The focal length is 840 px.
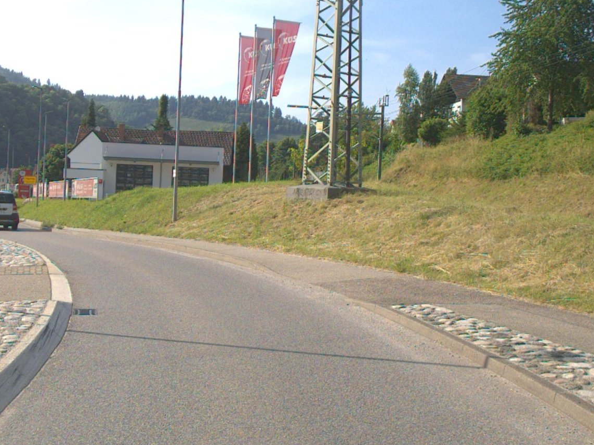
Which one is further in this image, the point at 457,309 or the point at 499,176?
the point at 499,176

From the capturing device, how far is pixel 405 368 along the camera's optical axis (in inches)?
288

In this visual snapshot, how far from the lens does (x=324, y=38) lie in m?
25.4

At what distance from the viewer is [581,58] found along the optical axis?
200ft

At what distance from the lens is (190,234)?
87.4 feet

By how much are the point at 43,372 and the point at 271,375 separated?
1843 millimetres

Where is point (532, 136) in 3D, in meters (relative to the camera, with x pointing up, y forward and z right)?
(5.60, 58.31, 16.04)

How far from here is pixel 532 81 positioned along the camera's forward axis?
66.5 metres

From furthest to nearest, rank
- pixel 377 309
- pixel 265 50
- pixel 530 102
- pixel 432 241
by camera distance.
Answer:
1. pixel 530 102
2. pixel 265 50
3. pixel 432 241
4. pixel 377 309

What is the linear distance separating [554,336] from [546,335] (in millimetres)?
79

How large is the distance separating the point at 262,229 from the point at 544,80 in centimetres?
4435

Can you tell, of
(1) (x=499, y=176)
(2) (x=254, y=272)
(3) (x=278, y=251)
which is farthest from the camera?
(1) (x=499, y=176)

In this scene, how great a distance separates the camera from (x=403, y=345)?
8502 mm

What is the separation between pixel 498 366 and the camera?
7.45 m

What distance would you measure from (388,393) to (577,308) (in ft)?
17.3

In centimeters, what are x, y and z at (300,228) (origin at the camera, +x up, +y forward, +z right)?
(-16, 2278, 9)

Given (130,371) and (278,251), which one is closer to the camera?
(130,371)

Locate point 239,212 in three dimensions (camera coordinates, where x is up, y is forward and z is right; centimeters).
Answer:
(32, 2708, -185)

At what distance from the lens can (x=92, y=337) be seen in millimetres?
8421

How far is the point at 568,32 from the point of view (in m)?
62.2

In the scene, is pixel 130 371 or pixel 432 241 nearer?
pixel 130 371

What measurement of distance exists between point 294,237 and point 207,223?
6128 millimetres

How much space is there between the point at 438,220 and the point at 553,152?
36902 millimetres
